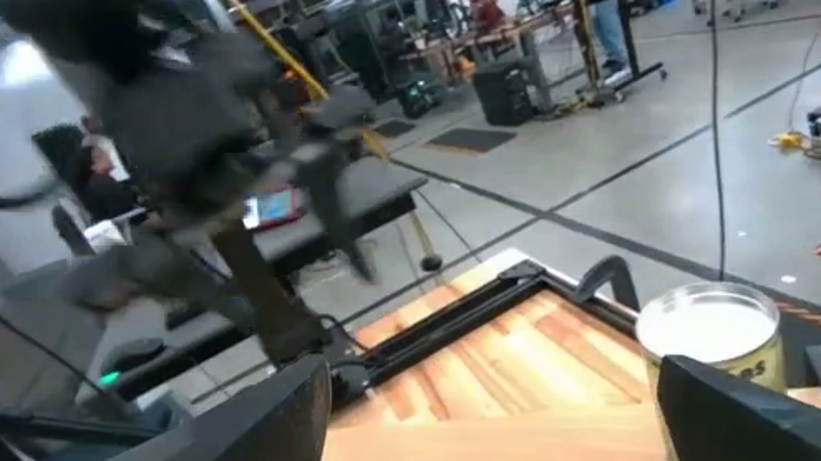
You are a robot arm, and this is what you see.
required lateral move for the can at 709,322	Right
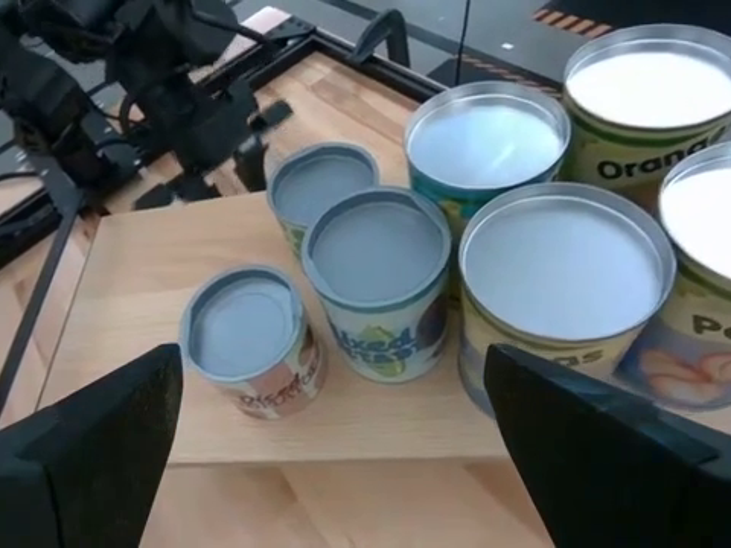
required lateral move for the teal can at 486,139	Right
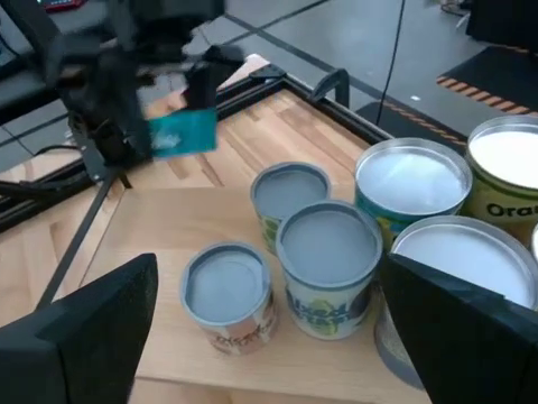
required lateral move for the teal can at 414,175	Right
